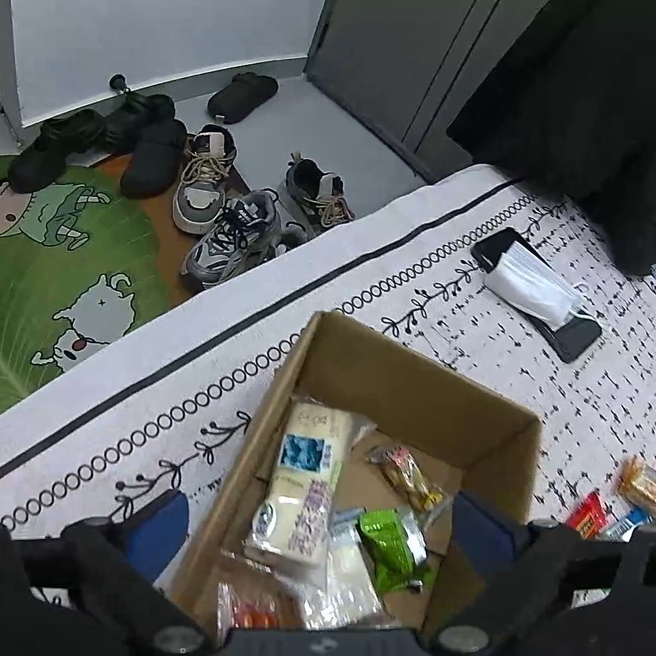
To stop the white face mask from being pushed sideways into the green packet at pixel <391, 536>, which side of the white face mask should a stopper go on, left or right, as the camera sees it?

left

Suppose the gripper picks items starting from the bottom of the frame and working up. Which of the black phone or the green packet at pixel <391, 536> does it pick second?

the black phone

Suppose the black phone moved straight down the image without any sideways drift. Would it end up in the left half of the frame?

no

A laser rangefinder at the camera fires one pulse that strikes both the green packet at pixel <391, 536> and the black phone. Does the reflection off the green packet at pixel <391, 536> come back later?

no

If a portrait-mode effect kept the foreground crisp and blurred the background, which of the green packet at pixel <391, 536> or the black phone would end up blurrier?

the black phone

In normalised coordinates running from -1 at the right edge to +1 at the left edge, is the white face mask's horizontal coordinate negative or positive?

negative

